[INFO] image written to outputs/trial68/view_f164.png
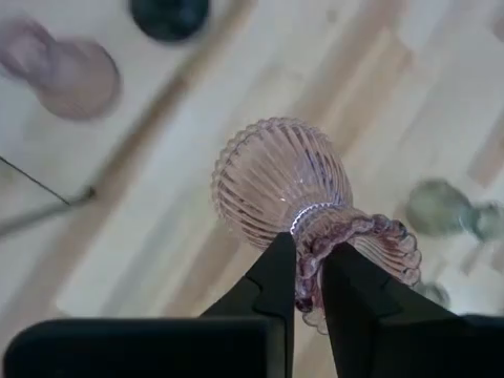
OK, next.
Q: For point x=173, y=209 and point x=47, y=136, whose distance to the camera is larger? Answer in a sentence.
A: From the camera's viewpoint, the farther of point x=173, y=209 and point x=47, y=136 is point x=173, y=209.
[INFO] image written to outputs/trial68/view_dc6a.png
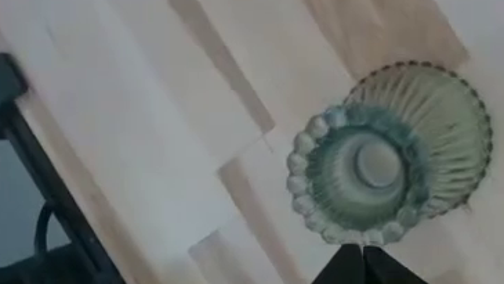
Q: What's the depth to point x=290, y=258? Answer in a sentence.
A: Looking through the camera, point x=290, y=258 is about 8.9in away.
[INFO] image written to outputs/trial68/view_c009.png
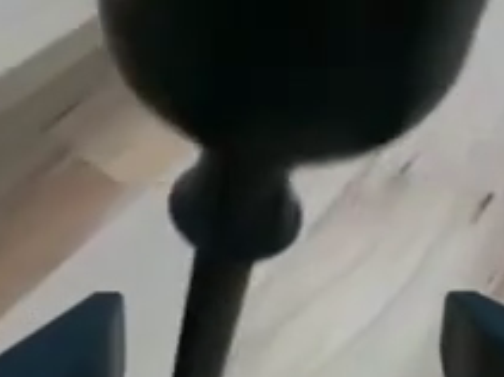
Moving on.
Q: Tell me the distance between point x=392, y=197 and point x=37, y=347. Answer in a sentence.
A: The actual distance between point x=392, y=197 and point x=37, y=347 is close to 7.0in.
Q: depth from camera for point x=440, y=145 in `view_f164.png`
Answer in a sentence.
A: The depth at point x=440, y=145 in `view_f164.png` is 15.3in.
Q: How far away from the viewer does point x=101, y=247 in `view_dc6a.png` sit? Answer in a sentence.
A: The photo places point x=101, y=247 in `view_dc6a.png` at a depth of 11.4in.
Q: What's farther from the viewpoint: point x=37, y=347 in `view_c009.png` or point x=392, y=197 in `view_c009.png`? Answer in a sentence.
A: Comparing how far point x=37, y=347 in `view_c009.png` and point x=392, y=197 in `view_c009.png` are from the camera, the farther is point x=392, y=197 in `view_c009.png`.
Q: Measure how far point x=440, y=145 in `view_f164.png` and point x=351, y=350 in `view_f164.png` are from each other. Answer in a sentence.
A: Between point x=440, y=145 in `view_f164.png` and point x=351, y=350 in `view_f164.png`, the distance is 15.3in.
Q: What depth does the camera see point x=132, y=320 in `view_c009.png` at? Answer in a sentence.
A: The camera is separated from point x=132, y=320 in `view_c009.png` by 8.0in.
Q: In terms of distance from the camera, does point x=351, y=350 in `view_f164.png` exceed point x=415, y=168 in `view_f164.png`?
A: No.
